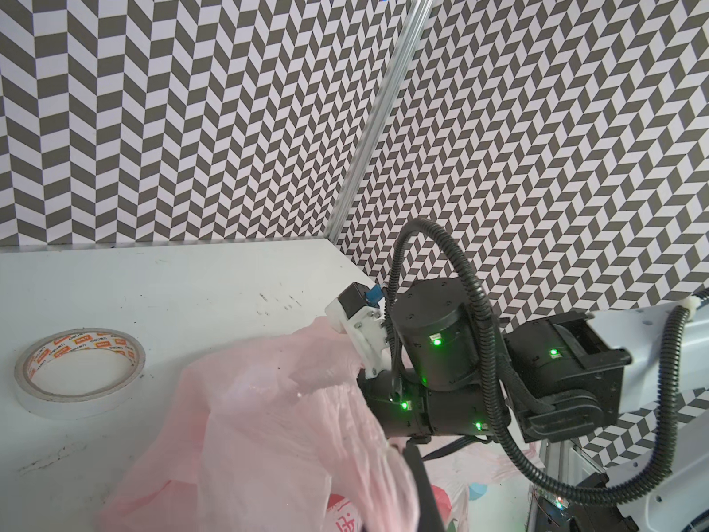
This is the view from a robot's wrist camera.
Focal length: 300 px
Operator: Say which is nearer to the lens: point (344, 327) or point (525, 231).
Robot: point (344, 327)
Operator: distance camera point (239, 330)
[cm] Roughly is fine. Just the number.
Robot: 47
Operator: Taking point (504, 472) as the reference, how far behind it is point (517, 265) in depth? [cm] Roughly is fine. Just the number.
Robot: 18
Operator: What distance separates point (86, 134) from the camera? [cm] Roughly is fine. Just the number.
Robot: 43
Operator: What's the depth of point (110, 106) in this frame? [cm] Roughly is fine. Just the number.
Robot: 43
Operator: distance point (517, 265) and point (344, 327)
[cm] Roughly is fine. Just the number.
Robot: 48
